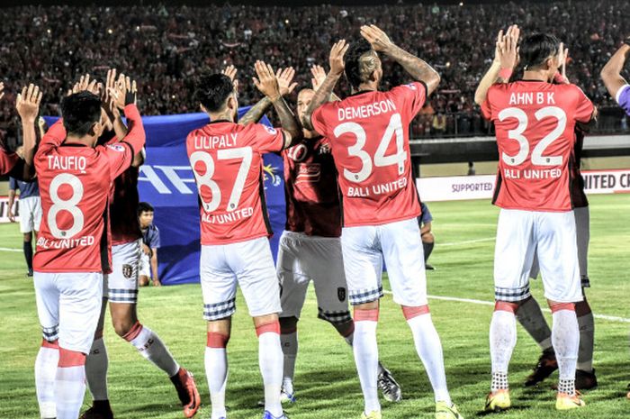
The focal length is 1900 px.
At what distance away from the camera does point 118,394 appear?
16.1 metres

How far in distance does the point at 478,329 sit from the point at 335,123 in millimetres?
8761

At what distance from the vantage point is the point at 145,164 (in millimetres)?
28922

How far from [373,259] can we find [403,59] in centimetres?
140

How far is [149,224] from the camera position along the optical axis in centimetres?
2780

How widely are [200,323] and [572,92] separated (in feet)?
36.0

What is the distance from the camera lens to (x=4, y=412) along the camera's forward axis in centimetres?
1495

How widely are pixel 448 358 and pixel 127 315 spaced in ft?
16.2

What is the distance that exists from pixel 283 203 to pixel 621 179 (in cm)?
3979

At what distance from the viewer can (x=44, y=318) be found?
12336 millimetres

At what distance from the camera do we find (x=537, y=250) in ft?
44.3

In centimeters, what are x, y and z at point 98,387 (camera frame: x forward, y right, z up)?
(1405, -160, -131)

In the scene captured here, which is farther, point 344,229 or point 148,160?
point 148,160

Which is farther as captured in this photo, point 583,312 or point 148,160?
point 148,160

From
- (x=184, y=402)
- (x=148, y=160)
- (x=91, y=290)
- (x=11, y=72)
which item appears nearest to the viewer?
(x=91, y=290)

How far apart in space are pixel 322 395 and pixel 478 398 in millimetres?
1434

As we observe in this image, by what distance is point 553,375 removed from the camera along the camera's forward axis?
16.0 meters

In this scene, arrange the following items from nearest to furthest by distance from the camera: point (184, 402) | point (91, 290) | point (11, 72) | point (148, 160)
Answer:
point (91, 290)
point (184, 402)
point (148, 160)
point (11, 72)

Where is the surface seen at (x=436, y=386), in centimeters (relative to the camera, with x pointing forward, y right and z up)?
(1273, 82, -118)

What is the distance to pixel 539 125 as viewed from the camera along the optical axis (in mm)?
13211

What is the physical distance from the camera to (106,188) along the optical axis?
40.1ft

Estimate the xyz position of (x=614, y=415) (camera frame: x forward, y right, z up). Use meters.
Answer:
(13.27, 2.09, -1.44)

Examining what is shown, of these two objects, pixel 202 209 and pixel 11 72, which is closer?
pixel 202 209
